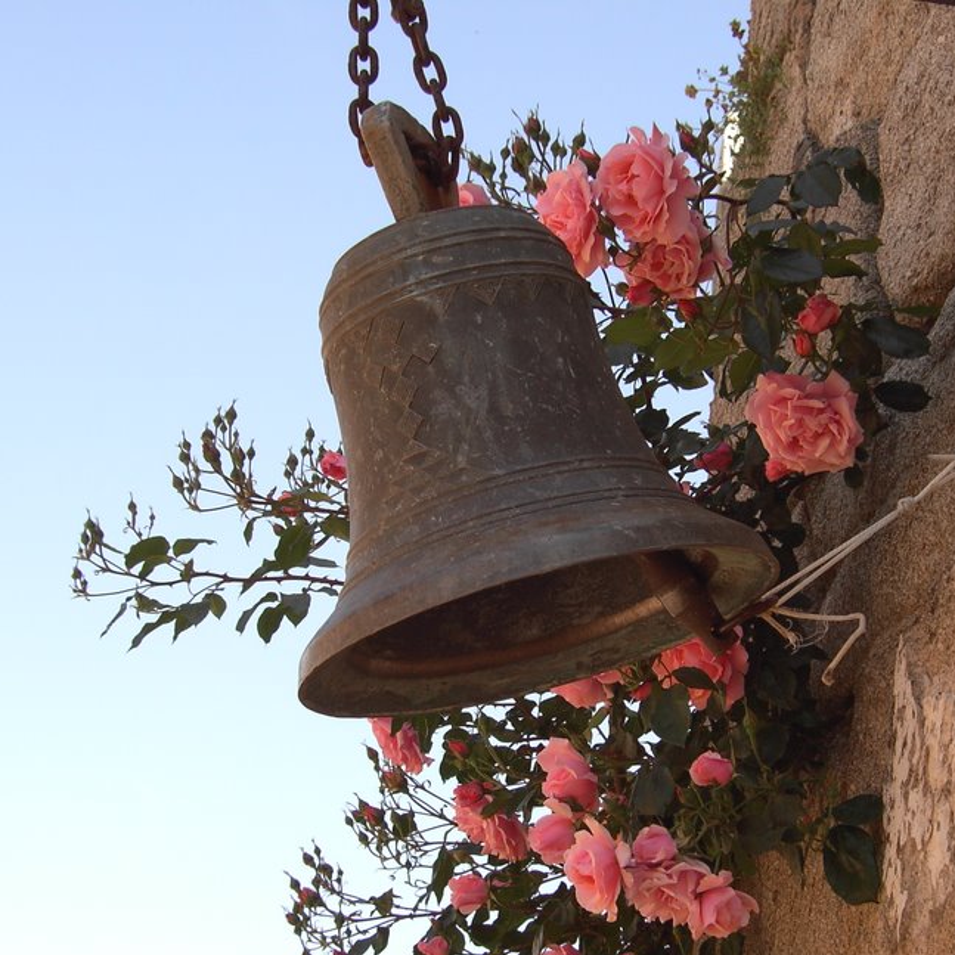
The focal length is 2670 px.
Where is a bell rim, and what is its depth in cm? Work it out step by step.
Position in the image: (501, 570)
Opposite edges: (301, 666), (754, 533)
Span in pixels = √((754 - 301)² + (666 - 533)²) = 472 px
Actual span ≈ 28.0 cm
Depth = focal length × actual span / span in pixels = 2670 × 28.0 / 472 = 158.4 cm
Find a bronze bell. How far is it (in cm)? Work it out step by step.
Position in the image: (498, 480)
Opposite edges: (380, 108), (552, 684)
Span in pixels = √((552 - 380)² + (684 - 108)²) = 601 px
Actual span ≈ 37.9 cm
Depth = focal length × actual span / span in pixels = 2670 × 37.9 / 601 = 168.4 cm
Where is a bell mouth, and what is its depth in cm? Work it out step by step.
Position in the image: (526, 619)
Opposite edges: (303, 673), (771, 560)
Span in pixels = √((771 - 303)² + (673 - 560)²) = 481 px
Actual span ≈ 31.6 cm
Depth = focal length × actual span / span in pixels = 2670 × 31.6 / 481 = 175.4 cm
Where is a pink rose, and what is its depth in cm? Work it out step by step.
Position in the image: (805, 424)
Opposite edges: (750, 396), (856, 449)
Span in pixels = √((856 - 750)² + (449 - 396)²) = 119 px
Actual span ≈ 8.0 cm
Depth = focal length × actual span / span in pixels = 2670 × 8.0 / 119 = 179.5 cm
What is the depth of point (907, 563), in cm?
176.4
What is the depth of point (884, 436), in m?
1.88
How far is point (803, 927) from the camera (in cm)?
187.8
